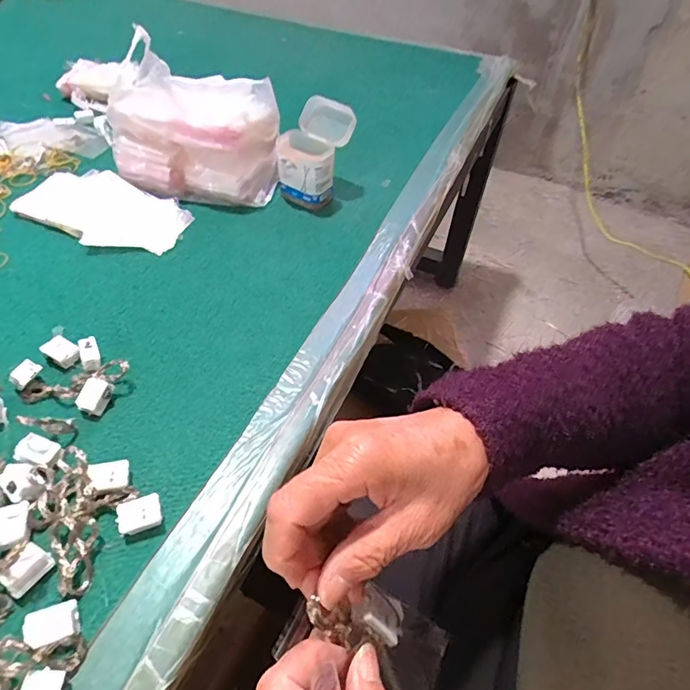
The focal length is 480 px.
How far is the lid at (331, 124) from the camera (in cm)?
57.5
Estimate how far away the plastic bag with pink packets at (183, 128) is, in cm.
56.9
